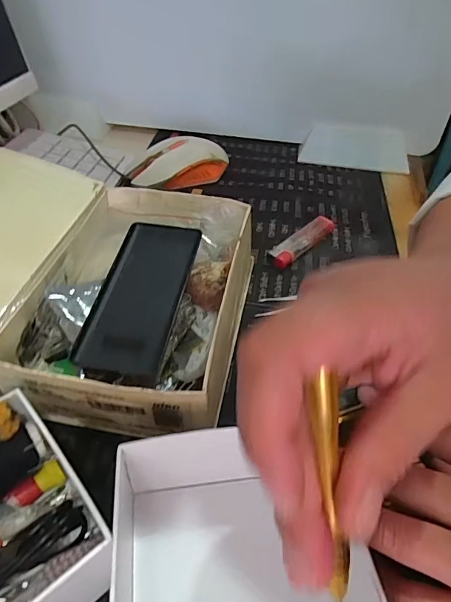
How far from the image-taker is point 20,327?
264 millimetres

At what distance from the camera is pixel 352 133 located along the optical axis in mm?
530

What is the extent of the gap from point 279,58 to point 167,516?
0.463m

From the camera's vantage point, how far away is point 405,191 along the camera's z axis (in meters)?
0.495

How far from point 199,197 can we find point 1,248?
0.158 m

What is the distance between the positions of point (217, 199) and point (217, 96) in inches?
10.95

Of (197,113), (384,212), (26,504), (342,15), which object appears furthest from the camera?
(197,113)

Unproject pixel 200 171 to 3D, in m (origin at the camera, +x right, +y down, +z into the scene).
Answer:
(-0.028, -0.145, 0.476)

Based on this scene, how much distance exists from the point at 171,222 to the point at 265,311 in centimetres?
10.9

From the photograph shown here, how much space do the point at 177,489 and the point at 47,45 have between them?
0.530 metres

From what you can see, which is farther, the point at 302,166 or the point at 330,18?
the point at 302,166

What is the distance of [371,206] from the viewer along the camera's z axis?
0.464 metres

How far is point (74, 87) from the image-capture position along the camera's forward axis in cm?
52.9

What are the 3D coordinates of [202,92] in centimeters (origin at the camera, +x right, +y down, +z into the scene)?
(-3.1, -27.4, 55.9)

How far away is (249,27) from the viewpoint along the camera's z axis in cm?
41.6

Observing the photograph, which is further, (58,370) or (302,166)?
(302,166)

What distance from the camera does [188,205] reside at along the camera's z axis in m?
0.365

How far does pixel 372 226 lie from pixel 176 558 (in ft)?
1.147

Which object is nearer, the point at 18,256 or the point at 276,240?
the point at 18,256

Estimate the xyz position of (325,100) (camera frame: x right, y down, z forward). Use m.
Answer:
(0.133, -0.266, 0.564)

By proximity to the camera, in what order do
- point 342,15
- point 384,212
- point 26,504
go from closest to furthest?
point 26,504 → point 342,15 → point 384,212

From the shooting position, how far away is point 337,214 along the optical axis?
1.494 ft

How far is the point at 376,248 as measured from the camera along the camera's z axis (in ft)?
1.359
